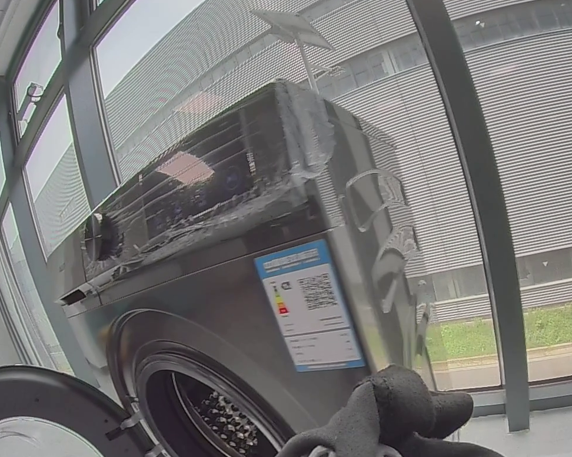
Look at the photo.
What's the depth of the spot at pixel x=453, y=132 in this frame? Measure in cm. 65.1
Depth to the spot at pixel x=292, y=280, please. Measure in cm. 24.2
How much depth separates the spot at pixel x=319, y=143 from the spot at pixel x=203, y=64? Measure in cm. 85.4
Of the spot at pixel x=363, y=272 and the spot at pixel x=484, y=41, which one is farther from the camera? spot at pixel x=484, y=41
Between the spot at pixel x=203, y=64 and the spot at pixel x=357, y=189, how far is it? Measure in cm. 105.8
